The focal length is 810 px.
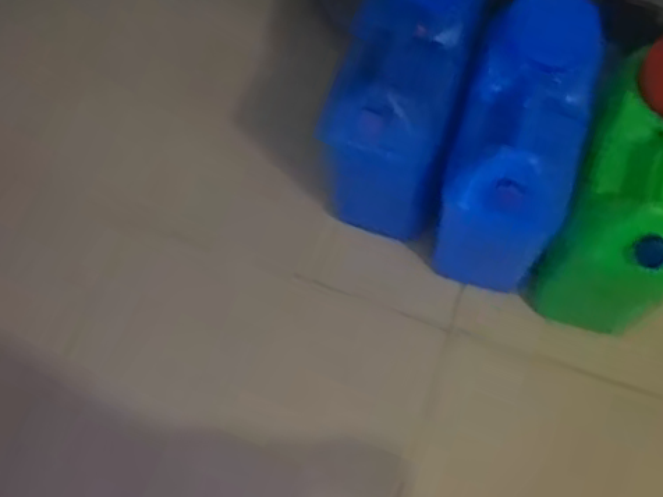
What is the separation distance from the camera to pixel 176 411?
5.024ft

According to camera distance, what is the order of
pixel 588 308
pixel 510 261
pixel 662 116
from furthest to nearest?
pixel 510 261
pixel 588 308
pixel 662 116

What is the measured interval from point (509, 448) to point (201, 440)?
57.3 cm

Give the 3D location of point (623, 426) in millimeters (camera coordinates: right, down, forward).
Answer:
(549, 335, 1506)

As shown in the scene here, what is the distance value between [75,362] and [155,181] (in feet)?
1.158

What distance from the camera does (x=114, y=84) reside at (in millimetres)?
1471

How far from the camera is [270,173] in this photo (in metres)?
1.559

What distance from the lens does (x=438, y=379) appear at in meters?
1.481

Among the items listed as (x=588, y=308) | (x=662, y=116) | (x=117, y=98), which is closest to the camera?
(x=662, y=116)

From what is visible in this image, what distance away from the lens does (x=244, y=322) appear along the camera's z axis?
1.576 metres

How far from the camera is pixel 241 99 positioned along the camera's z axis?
1514 millimetres

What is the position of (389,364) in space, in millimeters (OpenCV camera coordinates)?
(111, 219, 1546)

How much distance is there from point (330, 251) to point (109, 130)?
0.466 meters

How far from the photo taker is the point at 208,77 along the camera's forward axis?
4.913 ft

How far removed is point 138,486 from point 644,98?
3.531 feet

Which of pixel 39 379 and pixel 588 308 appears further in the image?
pixel 39 379

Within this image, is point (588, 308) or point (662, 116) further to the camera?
point (588, 308)

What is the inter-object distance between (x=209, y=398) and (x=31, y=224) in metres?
0.449

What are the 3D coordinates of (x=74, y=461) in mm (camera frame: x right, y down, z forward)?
(-448, 373, 1456)

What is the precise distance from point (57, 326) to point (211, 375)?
0.947ft

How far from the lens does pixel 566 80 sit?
3.454 feet

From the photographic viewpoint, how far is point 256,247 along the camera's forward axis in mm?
1574

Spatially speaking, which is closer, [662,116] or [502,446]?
[662,116]
